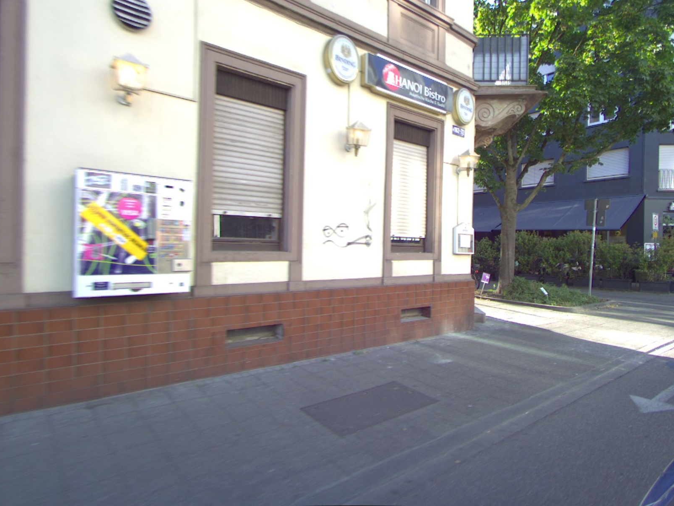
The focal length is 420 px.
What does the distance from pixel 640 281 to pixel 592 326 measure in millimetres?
11574

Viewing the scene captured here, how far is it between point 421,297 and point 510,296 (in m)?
6.31

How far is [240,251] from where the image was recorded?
15.7 ft

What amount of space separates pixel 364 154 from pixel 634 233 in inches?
764

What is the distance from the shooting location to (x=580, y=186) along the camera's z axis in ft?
70.3

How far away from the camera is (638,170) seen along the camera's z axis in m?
19.3

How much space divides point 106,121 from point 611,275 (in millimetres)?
18794

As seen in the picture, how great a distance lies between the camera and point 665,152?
1908 centimetres

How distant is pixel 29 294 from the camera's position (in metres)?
3.61

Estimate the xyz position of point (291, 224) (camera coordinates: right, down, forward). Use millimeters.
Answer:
(-561, -332, 5194)

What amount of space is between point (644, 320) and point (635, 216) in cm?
1346

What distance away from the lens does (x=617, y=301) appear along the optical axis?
11.7 m

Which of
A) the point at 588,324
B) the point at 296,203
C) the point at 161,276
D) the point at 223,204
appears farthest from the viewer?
the point at 588,324

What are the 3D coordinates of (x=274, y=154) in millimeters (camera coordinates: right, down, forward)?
(-771, -1167, 5167)

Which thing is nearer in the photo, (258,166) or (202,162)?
(202,162)

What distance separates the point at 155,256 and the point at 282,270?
1.62m

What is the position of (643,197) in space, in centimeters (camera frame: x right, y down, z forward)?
(1406, -245, 1856)

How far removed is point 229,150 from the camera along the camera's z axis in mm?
4830

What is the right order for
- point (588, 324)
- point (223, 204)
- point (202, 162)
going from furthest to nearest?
point (588, 324) → point (223, 204) → point (202, 162)

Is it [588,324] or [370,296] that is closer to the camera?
[370,296]

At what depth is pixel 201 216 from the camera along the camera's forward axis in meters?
4.48

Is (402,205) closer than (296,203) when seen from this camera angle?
No

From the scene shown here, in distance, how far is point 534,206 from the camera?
2365 cm
